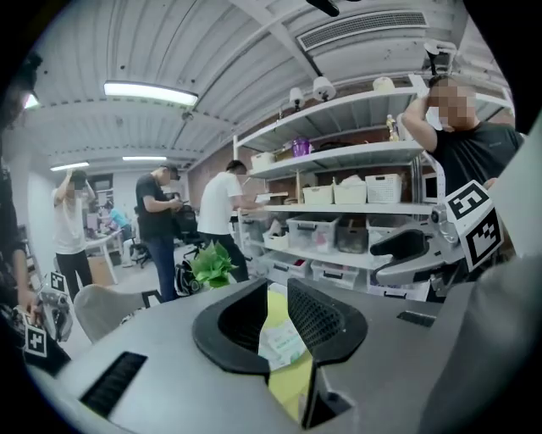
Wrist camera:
Q1. How much distance separates the camera from point x=188, y=241?
A1. 2.29 m

Q2. camera distance: point x=365, y=142 less than point x=242, y=121? True or false?
A2. True

Q3. What's the depth of point x=223, y=161 in this frame?
A3. 3.05 m

Q4. From this vantage point, how far off is point x=371, y=200?
A4. 0.88 m

Q5. I'm trying to tell which is farther from the camera, point x=259, y=128 or point x=199, y=167.
A5. Point x=199, y=167

